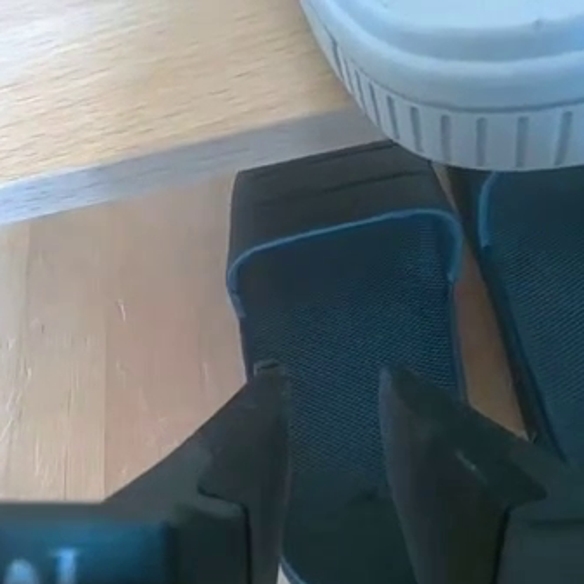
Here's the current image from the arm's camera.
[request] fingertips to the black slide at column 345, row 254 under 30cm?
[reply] Yes
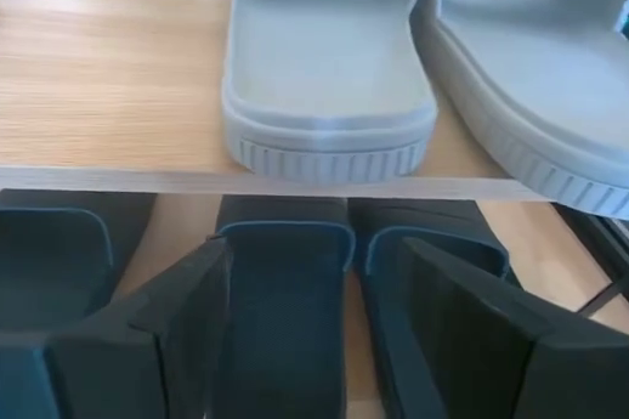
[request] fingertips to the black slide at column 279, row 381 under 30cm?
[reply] Yes
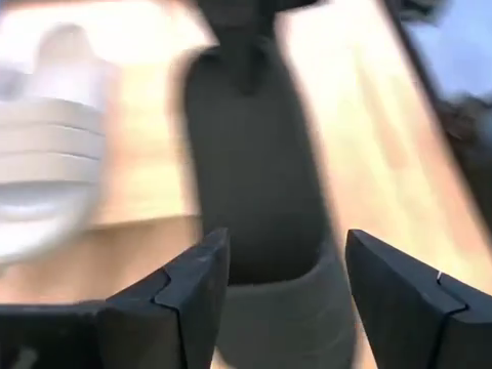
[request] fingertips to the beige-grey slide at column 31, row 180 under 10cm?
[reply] No
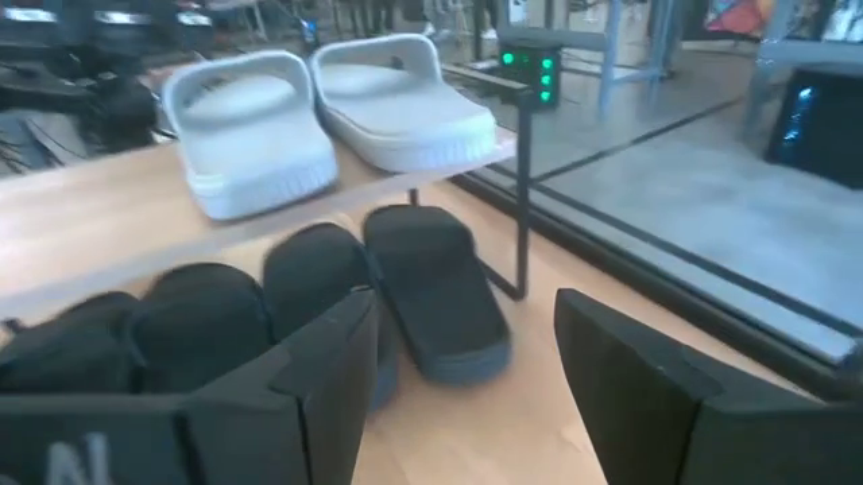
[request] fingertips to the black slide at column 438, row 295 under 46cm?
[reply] Yes
